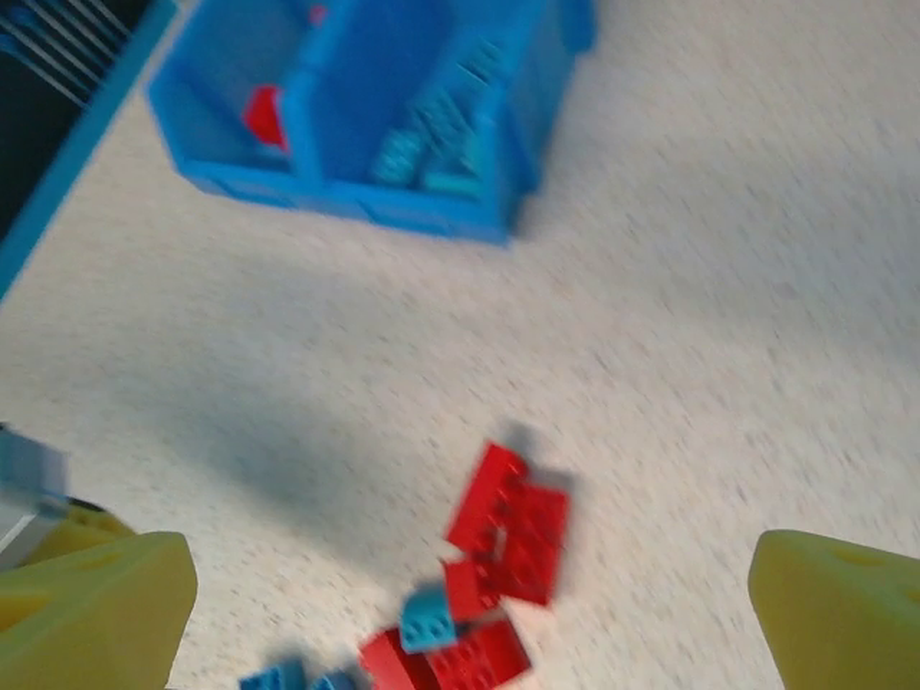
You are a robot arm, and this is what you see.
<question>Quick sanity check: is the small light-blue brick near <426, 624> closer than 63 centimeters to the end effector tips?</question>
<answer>Yes</answer>
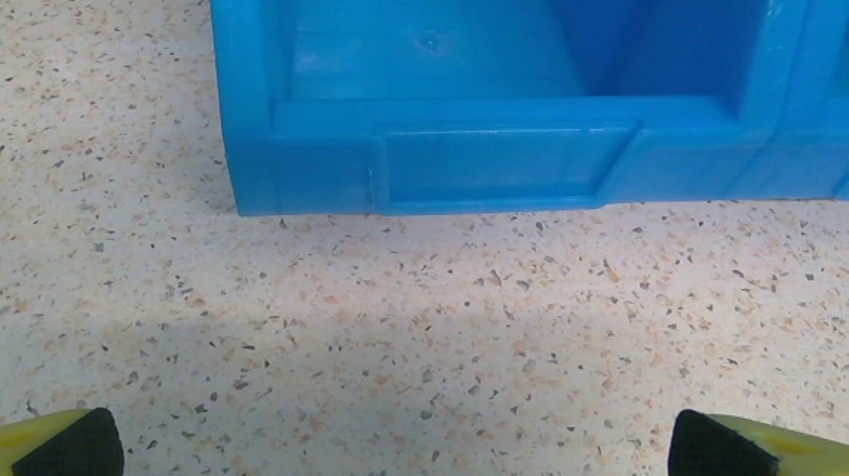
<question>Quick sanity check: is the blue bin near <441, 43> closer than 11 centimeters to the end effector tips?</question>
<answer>No</answer>
